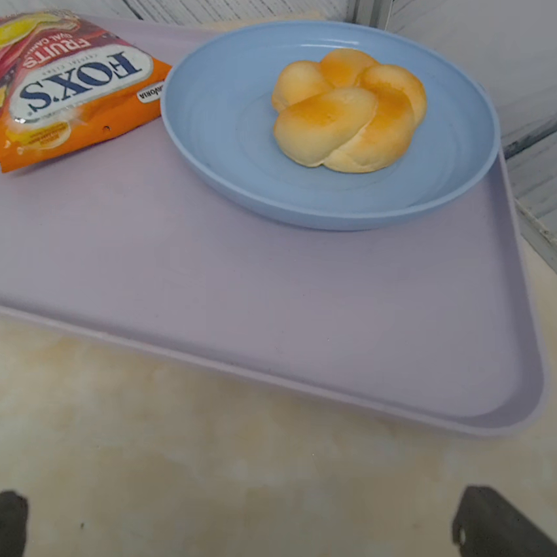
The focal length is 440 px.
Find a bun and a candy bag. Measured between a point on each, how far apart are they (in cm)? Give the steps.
Bun: pixel (351, 106), depth ≈ 22.6 cm
Candy bag: pixel (48, 92), depth ≈ 24.1 cm
Difference across the image ≈ 16.3 cm
Depth difference = 24.1 − 22.6 = 1.5 cm
Straight-line distance = √(difference across the image² + depth difference²) = √(16.3² + 1.5²) = 16.4 cm
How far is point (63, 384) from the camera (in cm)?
17.5
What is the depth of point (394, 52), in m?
0.291
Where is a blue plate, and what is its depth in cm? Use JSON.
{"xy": [218, 133], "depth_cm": 25.5}
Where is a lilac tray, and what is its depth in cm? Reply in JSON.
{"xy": [163, 290], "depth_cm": 19.6}
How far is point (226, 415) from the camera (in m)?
0.169
